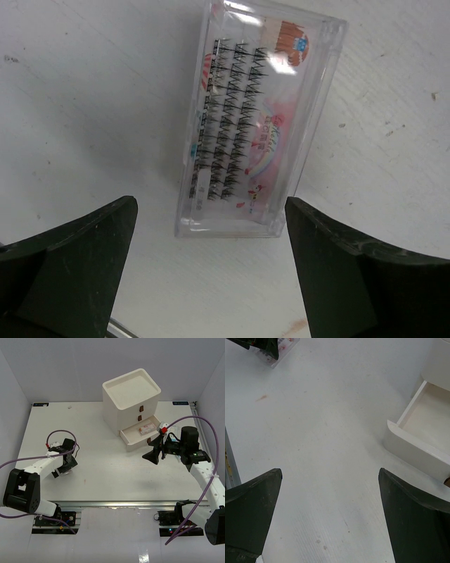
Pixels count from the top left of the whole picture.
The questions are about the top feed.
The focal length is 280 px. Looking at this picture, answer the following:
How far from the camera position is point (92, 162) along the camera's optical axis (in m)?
0.17

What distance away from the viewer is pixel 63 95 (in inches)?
6.26

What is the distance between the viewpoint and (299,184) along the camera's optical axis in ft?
0.52

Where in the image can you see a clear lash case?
(253, 119)

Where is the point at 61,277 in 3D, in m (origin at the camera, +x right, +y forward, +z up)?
(-0.047, 0.081, -0.031)

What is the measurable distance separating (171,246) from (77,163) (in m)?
0.08

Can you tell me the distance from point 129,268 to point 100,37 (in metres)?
0.15

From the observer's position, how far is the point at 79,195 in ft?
0.60

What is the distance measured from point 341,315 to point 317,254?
0.078 feet

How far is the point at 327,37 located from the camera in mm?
130

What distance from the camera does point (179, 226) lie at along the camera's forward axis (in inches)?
7.15

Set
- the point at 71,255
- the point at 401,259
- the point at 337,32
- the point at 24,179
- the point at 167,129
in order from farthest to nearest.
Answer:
the point at 24,179
the point at 167,129
the point at 337,32
the point at 71,255
the point at 401,259

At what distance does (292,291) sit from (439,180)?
0.11 m

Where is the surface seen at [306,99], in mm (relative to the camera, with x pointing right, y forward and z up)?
(44, 141, 37)

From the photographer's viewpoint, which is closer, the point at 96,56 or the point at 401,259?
the point at 401,259

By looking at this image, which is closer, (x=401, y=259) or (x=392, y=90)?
(x=401, y=259)

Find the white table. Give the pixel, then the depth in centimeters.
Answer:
(78, 98), 15.8 centimeters

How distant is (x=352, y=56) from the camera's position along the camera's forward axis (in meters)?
0.13

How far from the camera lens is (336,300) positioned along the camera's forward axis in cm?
8.5
